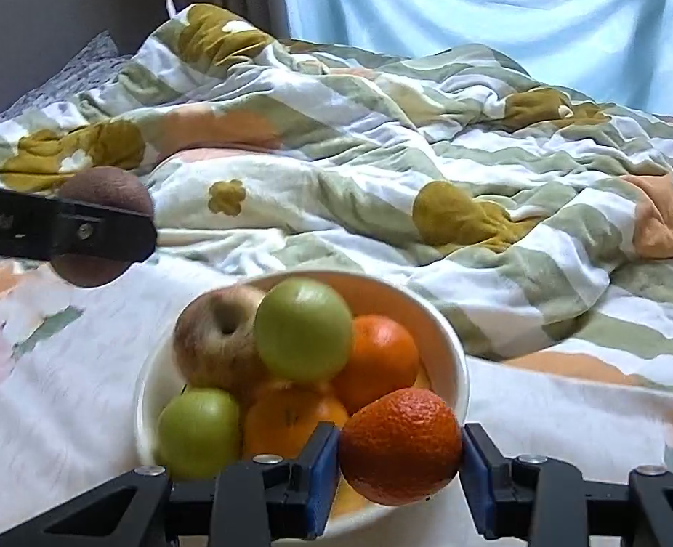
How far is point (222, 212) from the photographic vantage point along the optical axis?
810 mm

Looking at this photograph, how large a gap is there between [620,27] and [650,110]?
9.17 inches

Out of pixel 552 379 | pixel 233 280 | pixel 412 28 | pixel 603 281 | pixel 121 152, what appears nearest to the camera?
pixel 552 379

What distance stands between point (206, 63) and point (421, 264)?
697 mm

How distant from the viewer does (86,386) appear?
355 millimetres

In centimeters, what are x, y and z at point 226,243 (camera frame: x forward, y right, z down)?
(77.1, -15.9, -4.4)

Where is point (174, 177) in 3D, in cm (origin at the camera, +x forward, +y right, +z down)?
(86.3, -27.0, -16.0)

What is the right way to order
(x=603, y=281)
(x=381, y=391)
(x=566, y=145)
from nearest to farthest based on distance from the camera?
(x=381, y=391) → (x=603, y=281) → (x=566, y=145)

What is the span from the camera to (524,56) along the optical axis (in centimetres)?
130.5

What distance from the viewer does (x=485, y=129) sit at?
1000mm

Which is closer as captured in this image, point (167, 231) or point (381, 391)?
point (381, 391)

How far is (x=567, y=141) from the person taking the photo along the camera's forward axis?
0.899 meters

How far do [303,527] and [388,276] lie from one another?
0.601m

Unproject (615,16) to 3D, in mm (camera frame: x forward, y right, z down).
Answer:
(1114, 675, -660)

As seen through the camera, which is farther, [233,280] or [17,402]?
[233,280]

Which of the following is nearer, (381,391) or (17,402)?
(381,391)

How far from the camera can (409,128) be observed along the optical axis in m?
0.907

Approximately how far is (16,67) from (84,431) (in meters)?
1.270

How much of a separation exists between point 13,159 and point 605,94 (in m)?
1.400

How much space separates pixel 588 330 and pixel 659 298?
5.47 inches

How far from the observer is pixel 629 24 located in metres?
1.108

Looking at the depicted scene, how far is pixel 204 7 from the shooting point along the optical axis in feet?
3.756

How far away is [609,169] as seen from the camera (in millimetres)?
810
